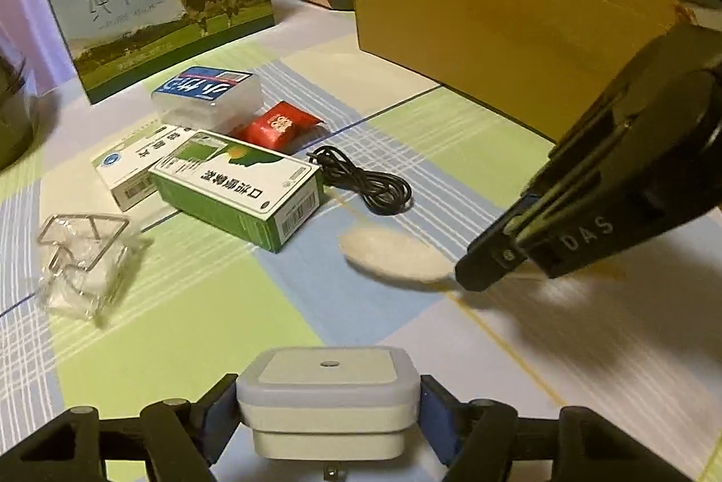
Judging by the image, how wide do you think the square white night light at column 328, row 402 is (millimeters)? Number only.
57
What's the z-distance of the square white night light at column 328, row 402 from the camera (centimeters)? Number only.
12.6
